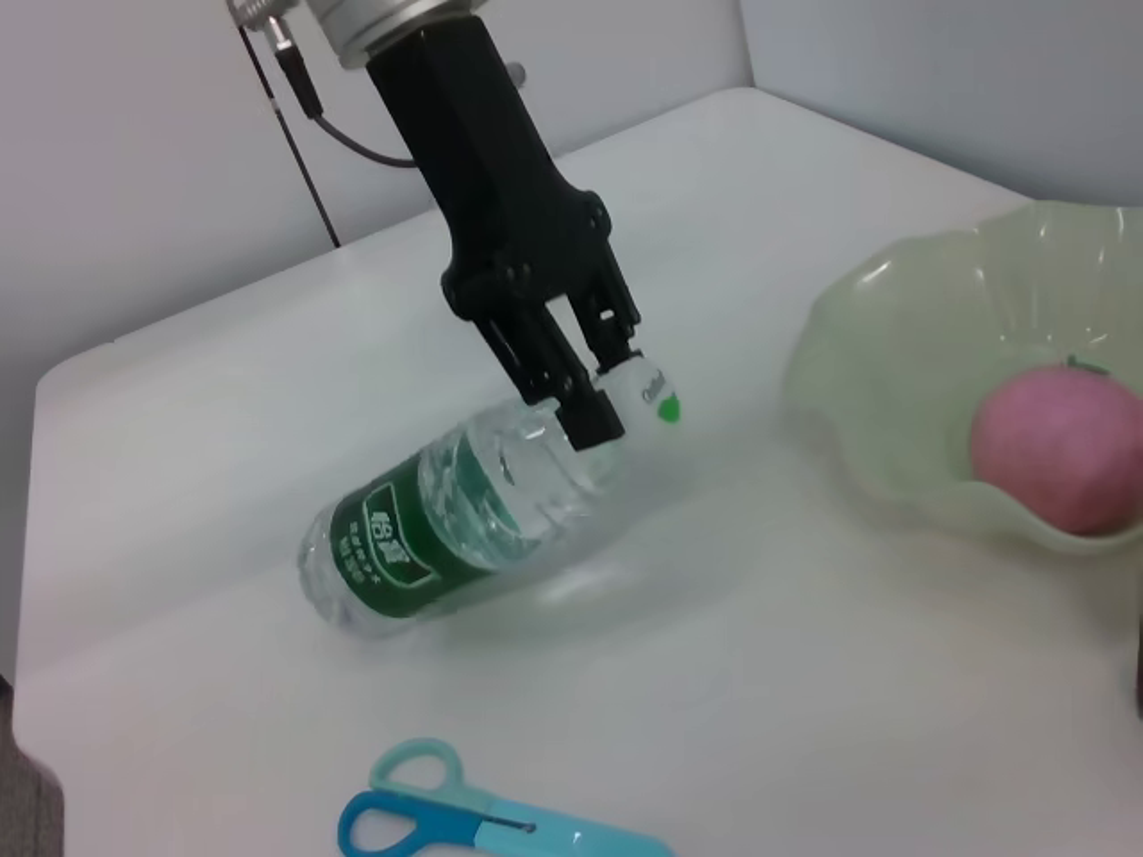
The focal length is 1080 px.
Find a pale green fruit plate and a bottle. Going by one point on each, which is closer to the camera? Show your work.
Pale green fruit plate: pixel (906, 343), depth ≈ 50.0 cm
Bottle: pixel (497, 490), depth ≈ 38.7 cm
Depths: 38.7 < 50.0
Answer: bottle
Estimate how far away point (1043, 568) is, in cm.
40.8
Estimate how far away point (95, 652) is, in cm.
51.1
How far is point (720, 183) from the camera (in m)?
0.76
